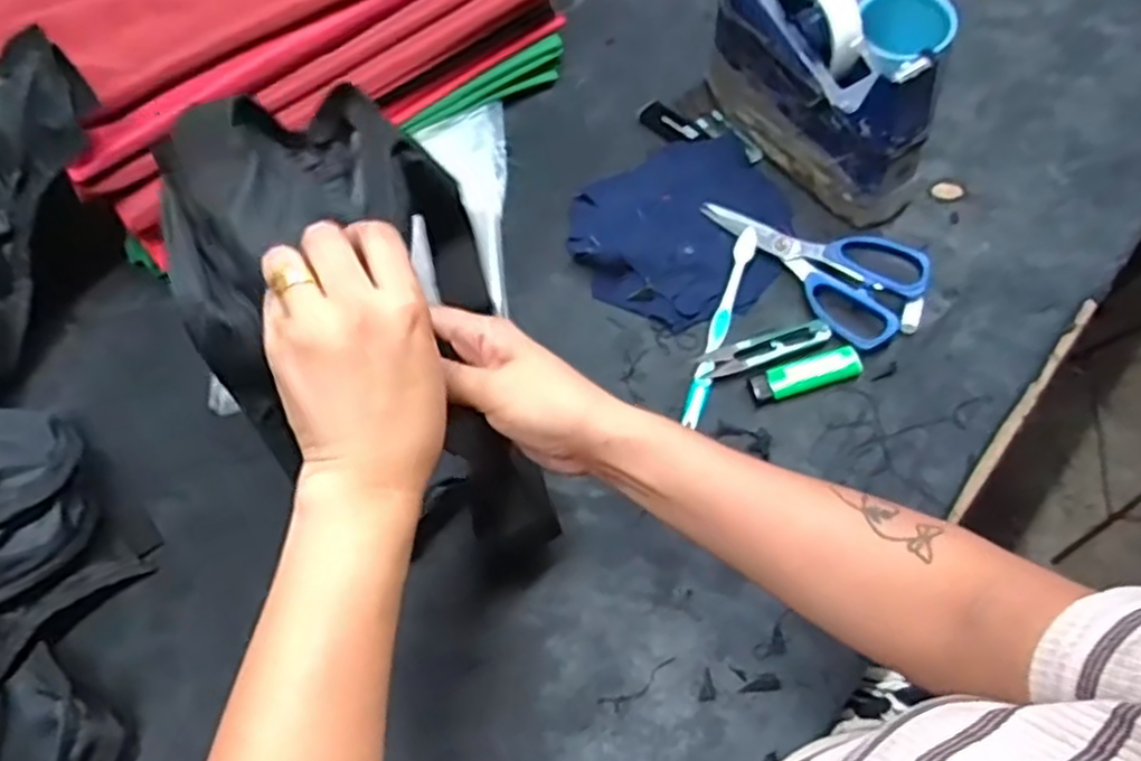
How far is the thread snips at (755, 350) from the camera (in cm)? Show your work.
Edge pixels: (694, 371), (831, 330)
Actual span ≈ 10.4 cm
Span in pixels = √((831 − 694)² + (371 − 330)²) = 143 px
Focal length ≈ 770 px
Depth = focal length × actual span / span in pixels = 770 × 10.4 / 143 = 56.0 cm
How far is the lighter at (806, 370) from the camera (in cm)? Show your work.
Edge pixels: (750, 390), (860, 358)
Actual span ≈ 8.2 cm
Span in pixels = √((860 − 750)² + (390 − 358)²) = 115 px
Depth = focal length × actual span / span in pixels = 770 × 8.2 / 115 = 54.9 cm
